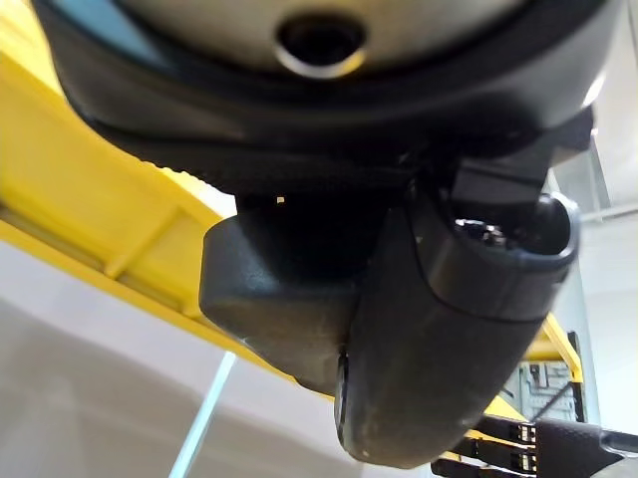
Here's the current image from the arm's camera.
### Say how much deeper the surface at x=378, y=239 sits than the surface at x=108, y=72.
2.7 centimeters

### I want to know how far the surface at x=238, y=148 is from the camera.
6.0 centimeters

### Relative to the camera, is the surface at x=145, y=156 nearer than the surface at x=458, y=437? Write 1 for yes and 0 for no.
1

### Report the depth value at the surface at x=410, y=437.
8.3 centimeters

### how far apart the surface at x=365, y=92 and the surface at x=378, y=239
3.5 centimeters

